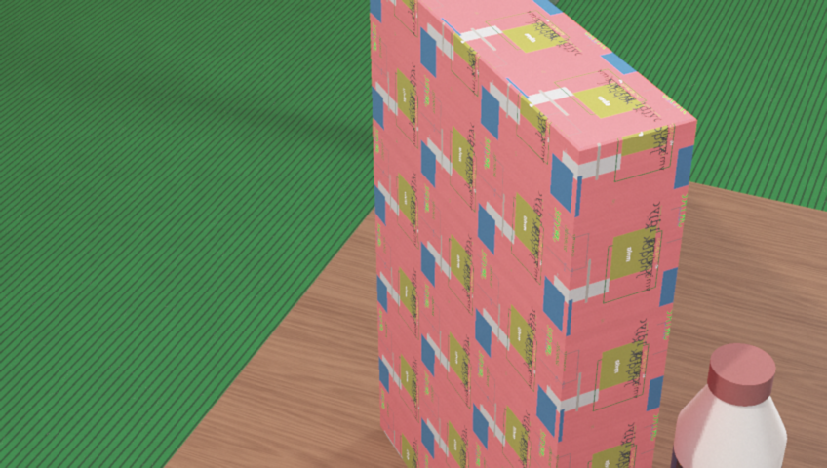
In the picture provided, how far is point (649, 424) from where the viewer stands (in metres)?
0.614

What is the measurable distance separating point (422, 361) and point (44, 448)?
1.419 metres

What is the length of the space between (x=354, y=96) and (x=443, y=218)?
7.266ft

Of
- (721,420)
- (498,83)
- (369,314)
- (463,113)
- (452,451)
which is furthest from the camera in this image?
(369,314)

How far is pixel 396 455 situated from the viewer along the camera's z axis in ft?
2.628

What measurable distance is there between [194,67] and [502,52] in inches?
96.02

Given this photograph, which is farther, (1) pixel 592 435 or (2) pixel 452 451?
(2) pixel 452 451

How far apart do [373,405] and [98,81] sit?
2.192 meters

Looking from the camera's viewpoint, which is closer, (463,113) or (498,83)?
(498,83)

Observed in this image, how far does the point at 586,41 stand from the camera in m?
0.576

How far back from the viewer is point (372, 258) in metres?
0.956

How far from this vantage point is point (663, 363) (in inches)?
23.42

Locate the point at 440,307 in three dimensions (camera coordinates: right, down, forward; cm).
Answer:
(1.3, 3.6, 68.0)

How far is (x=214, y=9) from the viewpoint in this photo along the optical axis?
3165mm

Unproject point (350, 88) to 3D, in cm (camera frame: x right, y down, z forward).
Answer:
(-12.9, -29.8, 286.7)

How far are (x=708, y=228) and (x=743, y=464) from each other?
13.76 inches

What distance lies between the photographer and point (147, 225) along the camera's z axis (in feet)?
8.104

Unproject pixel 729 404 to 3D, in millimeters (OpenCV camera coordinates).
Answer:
(148, 79, 653)

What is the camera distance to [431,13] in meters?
0.600

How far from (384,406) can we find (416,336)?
3.73 inches

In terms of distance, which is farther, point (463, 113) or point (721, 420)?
point (721, 420)

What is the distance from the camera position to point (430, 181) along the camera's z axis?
65.0 centimetres

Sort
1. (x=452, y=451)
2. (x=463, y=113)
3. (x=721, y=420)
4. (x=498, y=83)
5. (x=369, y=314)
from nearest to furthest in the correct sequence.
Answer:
1. (x=498, y=83)
2. (x=463, y=113)
3. (x=721, y=420)
4. (x=452, y=451)
5. (x=369, y=314)
